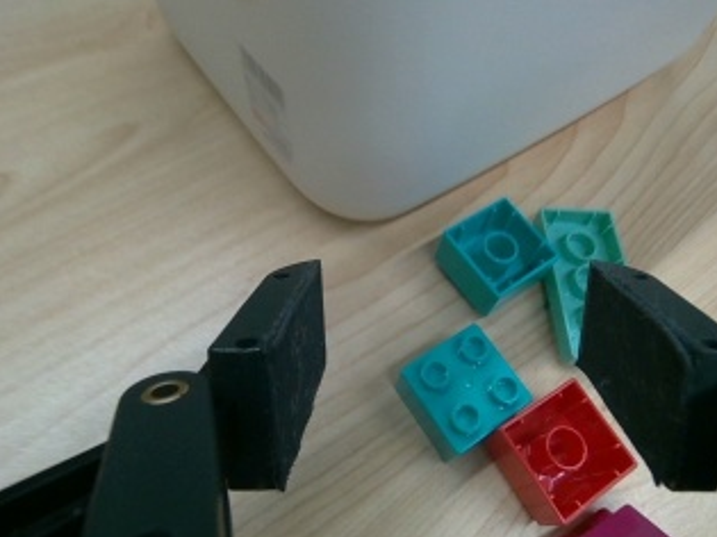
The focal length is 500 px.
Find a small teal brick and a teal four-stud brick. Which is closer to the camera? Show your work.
Small teal brick: at (492, 255), depth ≈ 18.9 cm
Teal four-stud brick: at (463, 392), depth ≈ 15.6 cm
Depths: 15.6 < 18.9
Closer: teal four-stud brick
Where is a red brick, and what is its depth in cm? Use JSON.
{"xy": [561, 447], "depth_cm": 15.5}
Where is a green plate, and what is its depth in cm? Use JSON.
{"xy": [577, 271], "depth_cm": 19.1}
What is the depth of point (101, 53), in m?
0.225
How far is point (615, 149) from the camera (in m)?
0.245
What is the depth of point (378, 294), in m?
0.188
